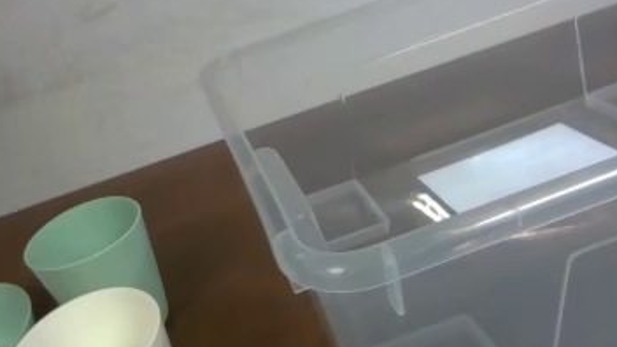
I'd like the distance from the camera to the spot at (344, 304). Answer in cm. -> 19.8 centimetres
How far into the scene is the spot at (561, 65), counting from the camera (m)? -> 0.479 metres
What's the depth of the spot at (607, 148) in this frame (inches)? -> 17.2 inches
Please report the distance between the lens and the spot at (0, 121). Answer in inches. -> 22.0 inches
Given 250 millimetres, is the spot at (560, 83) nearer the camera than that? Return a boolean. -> false
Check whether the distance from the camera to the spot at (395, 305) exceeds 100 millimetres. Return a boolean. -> true
